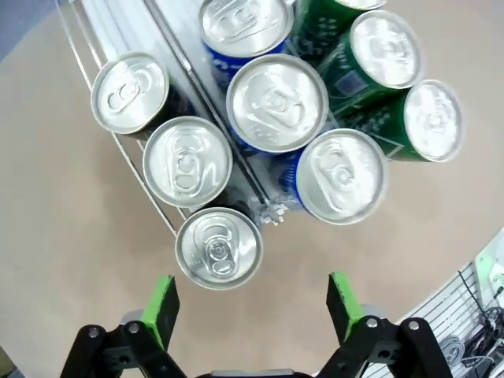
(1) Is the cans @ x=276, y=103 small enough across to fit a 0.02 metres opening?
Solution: No
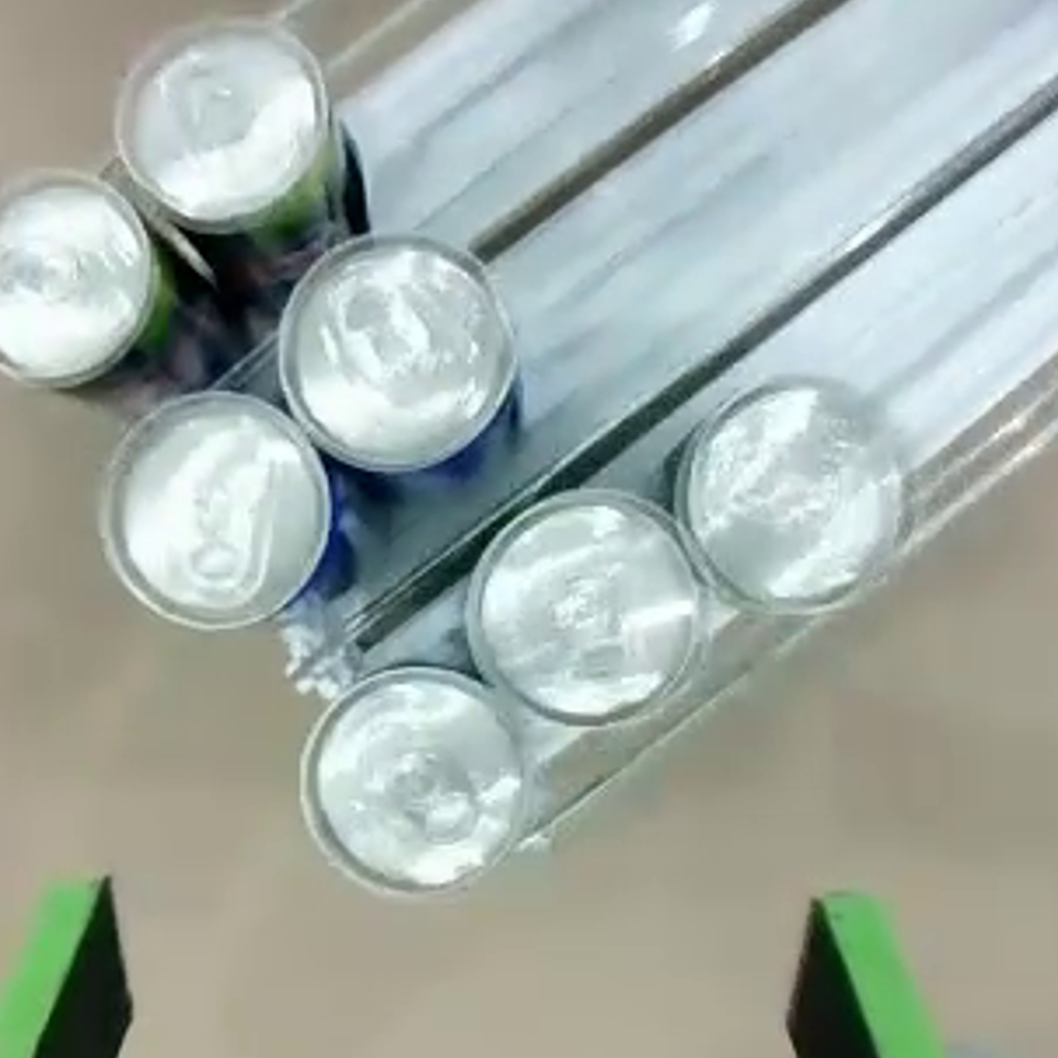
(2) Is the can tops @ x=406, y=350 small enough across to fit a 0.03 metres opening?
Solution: No
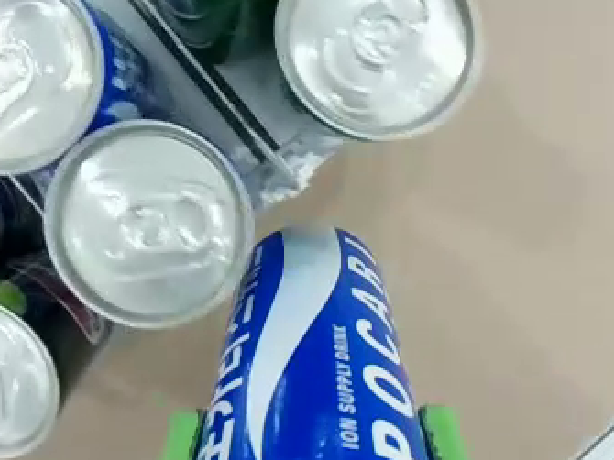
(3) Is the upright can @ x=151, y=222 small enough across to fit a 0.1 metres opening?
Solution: Yes
